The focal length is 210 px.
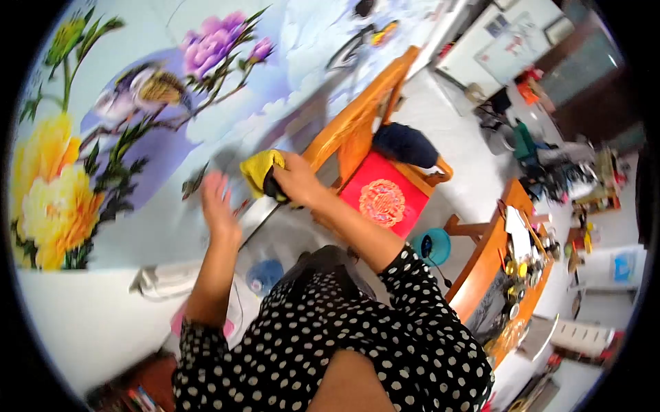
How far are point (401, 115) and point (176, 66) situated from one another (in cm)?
147.1

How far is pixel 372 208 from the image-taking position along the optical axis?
1025mm

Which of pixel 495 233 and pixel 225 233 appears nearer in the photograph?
pixel 225 233

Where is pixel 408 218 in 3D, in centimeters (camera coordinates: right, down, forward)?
(39.9, 12.3, 103.7)

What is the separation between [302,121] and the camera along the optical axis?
742 mm

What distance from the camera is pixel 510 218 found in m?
0.768

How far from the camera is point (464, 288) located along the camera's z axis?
72.2 centimetres

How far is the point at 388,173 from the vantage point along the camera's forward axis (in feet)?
3.397

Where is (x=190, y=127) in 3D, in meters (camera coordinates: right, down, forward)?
(-0.271, -0.131, 0.329)

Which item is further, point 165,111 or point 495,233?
point 495,233

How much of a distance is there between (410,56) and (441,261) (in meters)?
1.281

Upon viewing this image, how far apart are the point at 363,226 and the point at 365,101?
0.987ft

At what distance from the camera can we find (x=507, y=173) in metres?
1.497

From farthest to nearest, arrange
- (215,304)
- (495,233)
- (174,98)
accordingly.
(495,233)
(215,304)
(174,98)

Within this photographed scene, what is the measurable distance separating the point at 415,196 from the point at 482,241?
429 mm

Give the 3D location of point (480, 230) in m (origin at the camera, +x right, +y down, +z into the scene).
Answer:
(0.767, 0.184, 0.874)

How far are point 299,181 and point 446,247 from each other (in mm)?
1343

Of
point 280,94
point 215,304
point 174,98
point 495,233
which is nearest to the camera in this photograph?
point 174,98

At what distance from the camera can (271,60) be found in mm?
372

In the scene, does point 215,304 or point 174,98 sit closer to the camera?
point 174,98

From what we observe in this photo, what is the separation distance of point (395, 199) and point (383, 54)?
0.712 meters

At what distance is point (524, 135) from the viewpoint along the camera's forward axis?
1.457 metres

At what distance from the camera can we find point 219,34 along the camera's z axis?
22.5 cm
